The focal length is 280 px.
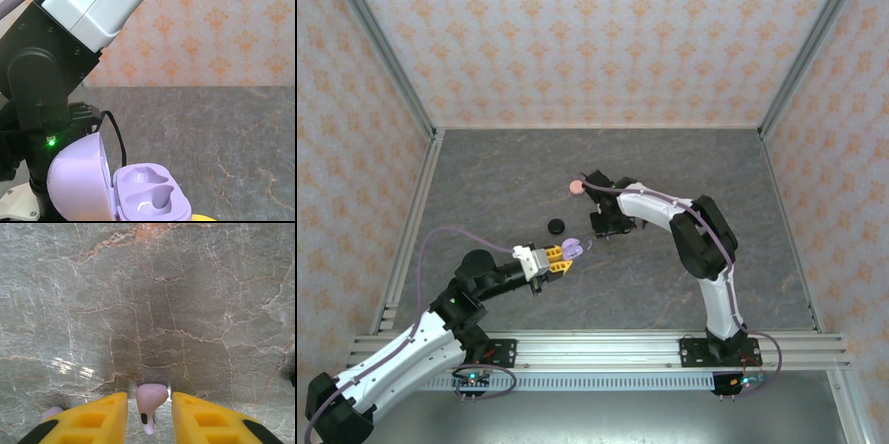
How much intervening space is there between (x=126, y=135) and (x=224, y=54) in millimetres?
348

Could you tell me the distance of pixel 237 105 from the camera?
2.035 ft

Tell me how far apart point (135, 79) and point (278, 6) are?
0.438 meters

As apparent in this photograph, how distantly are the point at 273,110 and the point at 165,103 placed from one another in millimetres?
248

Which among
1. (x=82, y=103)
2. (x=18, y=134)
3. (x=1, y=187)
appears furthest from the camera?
(x=1, y=187)

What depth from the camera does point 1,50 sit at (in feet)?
0.618

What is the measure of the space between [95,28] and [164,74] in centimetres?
65.0

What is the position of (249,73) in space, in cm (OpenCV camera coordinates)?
(26.7, -9.6, 73.8)

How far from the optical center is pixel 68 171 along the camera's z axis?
0.071 m

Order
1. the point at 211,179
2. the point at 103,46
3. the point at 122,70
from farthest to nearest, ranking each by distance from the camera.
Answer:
the point at 122,70 > the point at 211,179 > the point at 103,46

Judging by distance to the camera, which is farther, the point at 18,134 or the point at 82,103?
the point at 82,103

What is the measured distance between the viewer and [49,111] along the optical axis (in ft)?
0.664

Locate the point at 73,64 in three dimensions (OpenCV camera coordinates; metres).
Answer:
(-0.052, -0.033, 0.205)

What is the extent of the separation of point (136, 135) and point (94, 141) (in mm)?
515

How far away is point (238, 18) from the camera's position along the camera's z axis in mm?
688

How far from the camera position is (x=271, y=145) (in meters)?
0.474

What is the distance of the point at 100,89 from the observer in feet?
2.861

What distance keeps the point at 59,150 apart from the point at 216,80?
2.051ft

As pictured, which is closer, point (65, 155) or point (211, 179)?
point (65, 155)

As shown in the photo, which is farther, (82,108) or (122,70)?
(122,70)

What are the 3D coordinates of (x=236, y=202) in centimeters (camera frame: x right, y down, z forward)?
(12.3, 12.8, 37.9)

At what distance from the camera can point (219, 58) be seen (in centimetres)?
75.3

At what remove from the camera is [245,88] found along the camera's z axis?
2.252 feet
